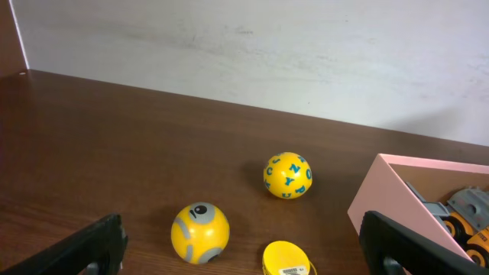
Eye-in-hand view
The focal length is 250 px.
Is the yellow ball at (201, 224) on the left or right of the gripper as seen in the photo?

left

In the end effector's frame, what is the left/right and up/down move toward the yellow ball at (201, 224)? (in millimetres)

40 to the left, then 99 down

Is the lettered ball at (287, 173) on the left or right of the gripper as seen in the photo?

right

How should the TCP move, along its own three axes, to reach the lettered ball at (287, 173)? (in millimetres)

54 to the right, then 108 down, then 196 forward

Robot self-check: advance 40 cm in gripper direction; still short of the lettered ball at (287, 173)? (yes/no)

no

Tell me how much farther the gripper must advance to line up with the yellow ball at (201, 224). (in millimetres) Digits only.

98

